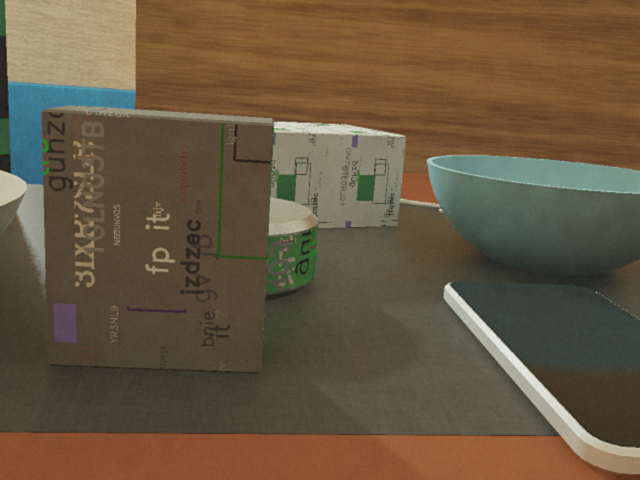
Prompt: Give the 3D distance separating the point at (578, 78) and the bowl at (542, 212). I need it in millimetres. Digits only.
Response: 614

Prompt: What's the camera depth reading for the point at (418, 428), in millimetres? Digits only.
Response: 199

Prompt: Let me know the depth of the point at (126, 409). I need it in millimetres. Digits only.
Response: 198

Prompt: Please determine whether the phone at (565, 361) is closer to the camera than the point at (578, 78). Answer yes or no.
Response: yes

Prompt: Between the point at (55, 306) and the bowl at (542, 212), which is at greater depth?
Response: bowl at (542, 212)

